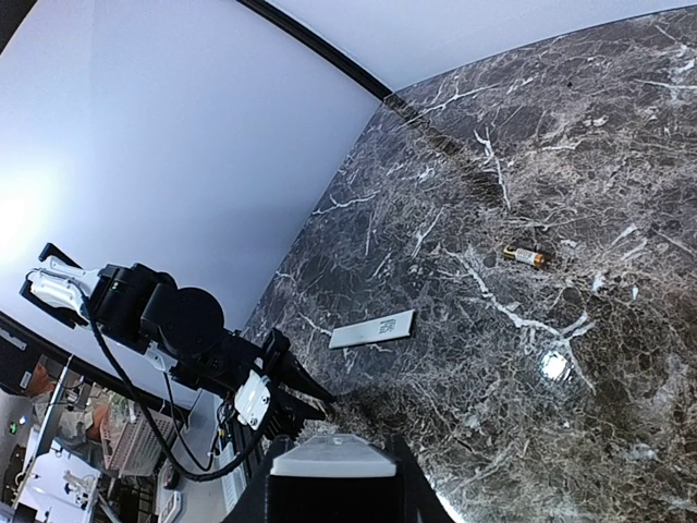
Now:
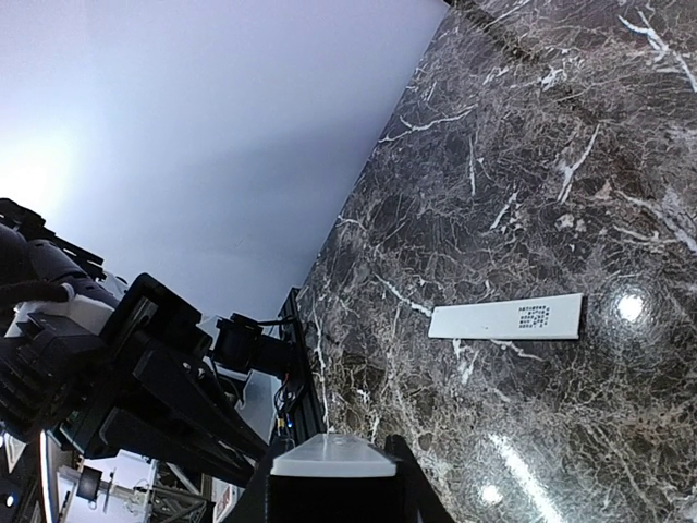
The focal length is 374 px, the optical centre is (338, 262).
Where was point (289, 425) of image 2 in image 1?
[228, 434]
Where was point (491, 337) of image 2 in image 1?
[364, 342]
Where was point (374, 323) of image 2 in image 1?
[295, 346]
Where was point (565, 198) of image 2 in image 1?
[415, 255]
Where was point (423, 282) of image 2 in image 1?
[329, 314]
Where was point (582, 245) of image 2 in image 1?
[419, 282]
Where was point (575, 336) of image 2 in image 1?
[408, 334]
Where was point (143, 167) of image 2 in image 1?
[121, 215]
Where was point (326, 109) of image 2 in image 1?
[273, 184]
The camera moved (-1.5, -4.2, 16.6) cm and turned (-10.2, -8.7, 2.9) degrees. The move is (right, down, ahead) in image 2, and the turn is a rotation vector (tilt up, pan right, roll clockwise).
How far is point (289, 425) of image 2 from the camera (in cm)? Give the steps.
Same point in image 1: (228, 434)
Lens distortion: too large to triangulate
Estimated depth ≈ 53.3 cm
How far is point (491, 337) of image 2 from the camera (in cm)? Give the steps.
Same point in image 1: (364, 342)
Lens distortion: too large to triangulate
Estimated depth ≈ 25.6 cm
